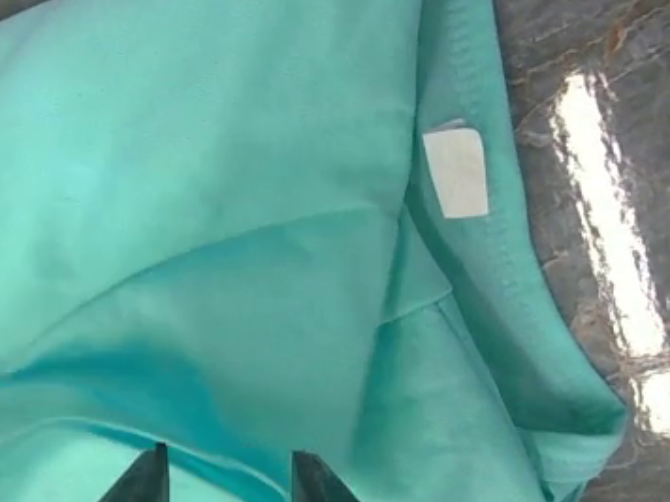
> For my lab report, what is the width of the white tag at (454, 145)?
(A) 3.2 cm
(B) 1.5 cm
B
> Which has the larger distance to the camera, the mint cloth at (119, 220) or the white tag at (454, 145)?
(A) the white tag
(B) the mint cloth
B
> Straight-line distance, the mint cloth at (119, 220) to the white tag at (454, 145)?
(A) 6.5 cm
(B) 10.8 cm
B
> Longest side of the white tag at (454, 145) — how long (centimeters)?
2.7 cm.
